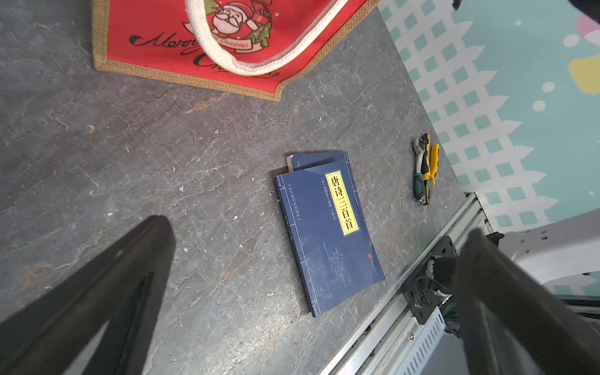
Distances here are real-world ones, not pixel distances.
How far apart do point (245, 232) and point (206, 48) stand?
210 mm

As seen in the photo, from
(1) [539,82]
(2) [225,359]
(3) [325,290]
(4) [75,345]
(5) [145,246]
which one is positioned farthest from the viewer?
(1) [539,82]

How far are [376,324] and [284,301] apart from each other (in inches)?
7.15

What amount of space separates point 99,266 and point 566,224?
504 mm

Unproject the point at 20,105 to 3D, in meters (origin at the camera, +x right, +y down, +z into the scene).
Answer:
(-0.260, -0.071, 0.232)

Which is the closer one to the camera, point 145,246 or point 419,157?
point 145,246

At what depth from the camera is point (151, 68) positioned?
0.982 feet

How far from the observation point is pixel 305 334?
0.376 metres

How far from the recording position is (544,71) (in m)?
0.564

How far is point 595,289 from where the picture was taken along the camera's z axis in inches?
25.23

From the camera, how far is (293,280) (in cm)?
37.4

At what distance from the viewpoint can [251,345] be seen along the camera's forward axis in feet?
1.078

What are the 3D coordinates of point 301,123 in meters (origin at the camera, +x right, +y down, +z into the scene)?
(0.001, -0.096, 0.441)

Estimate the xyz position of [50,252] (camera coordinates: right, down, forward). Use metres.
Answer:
(-0.223, 0.054, 0.233)

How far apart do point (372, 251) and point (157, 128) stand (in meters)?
0.352

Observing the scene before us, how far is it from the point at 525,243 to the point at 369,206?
216 millimetres

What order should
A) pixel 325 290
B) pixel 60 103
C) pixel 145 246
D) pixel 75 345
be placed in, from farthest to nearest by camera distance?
pixel 325 290, pixel 60 103, pixel 145 246, pixel 75 345

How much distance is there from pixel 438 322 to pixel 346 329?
0.726ft

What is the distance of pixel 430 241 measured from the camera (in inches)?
23.60

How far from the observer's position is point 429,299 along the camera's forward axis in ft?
1.698

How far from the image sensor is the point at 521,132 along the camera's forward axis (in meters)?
0.626

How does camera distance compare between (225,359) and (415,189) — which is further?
(415,189)

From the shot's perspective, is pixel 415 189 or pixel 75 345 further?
pixel 415 189
